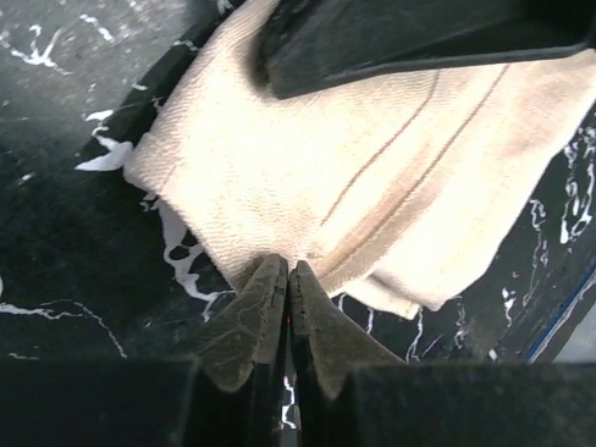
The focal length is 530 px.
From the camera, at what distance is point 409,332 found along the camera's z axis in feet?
0.855

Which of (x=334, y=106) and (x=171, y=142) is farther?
(x=334, y=106)

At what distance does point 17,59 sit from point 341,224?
0.101 metres

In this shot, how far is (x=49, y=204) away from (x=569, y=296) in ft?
1.319

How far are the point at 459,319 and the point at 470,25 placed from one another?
0.649 ft

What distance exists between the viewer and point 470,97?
183 millimetres

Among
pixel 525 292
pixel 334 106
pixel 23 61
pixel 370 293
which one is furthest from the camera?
pixel 525 292

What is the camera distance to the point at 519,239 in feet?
0.995

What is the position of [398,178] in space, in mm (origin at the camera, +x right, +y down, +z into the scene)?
(34, -15, 179)

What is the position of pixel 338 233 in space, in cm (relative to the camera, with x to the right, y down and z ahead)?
(1.3, 0.3, 17.0)

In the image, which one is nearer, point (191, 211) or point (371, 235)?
point (191, 211)

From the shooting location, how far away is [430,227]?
0.646ft

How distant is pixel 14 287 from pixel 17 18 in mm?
60

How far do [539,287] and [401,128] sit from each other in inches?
9.50

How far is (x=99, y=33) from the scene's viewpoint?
0.367ft

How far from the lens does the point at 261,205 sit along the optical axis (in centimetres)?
14.4

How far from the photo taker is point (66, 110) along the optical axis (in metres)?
0.114

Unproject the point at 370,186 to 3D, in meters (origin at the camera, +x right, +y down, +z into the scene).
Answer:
(0.024, -0.012, 0.171)

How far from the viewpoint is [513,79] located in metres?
0.197

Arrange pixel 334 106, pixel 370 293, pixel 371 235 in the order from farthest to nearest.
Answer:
pixel 370 293, pixel 371 235, pixel 334 106

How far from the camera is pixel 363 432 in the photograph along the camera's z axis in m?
0.032

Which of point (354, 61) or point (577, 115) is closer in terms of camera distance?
point (354, 61)

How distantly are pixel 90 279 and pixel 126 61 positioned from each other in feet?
0.182
